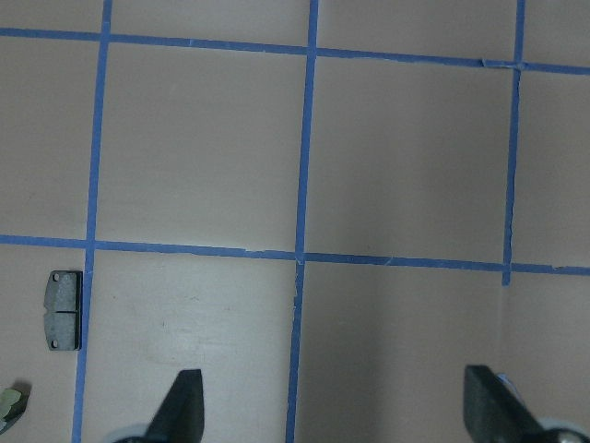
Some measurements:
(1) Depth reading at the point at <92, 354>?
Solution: Its depth is about 49 centimetres.
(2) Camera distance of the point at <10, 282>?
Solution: 49 centimetres.
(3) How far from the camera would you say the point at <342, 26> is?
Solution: It's 50 centimetres away.
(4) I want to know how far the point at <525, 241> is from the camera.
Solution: The point at <525, 241> sits about 50 centimetres away.
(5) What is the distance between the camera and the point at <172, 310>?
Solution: Around 49 centimetres.
